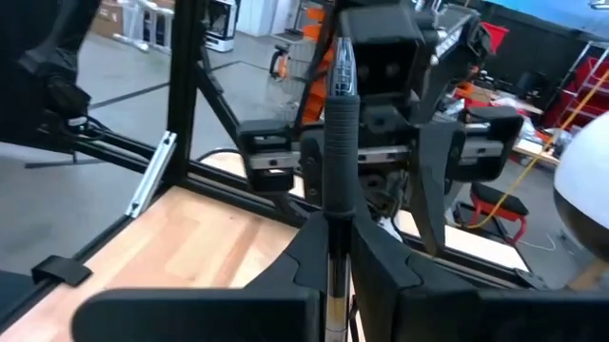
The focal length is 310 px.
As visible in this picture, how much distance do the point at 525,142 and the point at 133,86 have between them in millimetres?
3370

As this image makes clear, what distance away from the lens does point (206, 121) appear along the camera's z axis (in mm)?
2818

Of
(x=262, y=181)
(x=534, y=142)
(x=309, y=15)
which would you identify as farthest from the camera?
(x=309, y=15)

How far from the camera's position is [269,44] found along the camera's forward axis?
5.293 metres

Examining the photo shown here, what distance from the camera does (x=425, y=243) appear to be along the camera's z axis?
0.159 metres

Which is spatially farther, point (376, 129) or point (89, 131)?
point (89, 131)

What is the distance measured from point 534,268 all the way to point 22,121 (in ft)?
9.252

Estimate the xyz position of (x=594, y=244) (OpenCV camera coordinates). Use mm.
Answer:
(309, 78, 325)

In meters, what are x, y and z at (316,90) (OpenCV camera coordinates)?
(0.089, -0.695, 2.603)

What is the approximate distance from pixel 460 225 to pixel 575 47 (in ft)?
10.577

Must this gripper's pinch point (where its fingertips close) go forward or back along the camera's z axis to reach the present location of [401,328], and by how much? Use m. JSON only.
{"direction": "back", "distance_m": 0.051}

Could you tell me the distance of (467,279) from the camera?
546 millimetres

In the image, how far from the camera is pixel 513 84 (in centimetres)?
381.0

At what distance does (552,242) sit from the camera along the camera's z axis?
8.454 feet

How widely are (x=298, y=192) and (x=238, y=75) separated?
3.889 metres

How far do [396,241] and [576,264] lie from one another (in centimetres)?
320.2

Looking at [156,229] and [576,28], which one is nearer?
[156,229]

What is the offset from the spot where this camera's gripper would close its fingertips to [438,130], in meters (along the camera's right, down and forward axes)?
(0.069, -0.044, 0.075)

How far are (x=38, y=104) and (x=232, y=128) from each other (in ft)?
1.178

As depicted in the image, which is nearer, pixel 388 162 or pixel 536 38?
pixel 388 162

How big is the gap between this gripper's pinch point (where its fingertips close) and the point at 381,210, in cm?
43.3

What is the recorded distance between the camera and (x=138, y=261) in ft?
1.375

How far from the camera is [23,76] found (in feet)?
1.664

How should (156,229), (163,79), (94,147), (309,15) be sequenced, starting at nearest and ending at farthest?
(156,229) < (94,147) < (309,15) < (163,79)

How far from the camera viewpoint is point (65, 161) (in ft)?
5.995

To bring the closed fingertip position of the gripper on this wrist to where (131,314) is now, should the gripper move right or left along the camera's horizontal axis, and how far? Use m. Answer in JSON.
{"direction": "left", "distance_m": 0.031}

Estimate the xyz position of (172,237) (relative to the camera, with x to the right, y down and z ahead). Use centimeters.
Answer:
(-20.6, 10.0, 47.2)
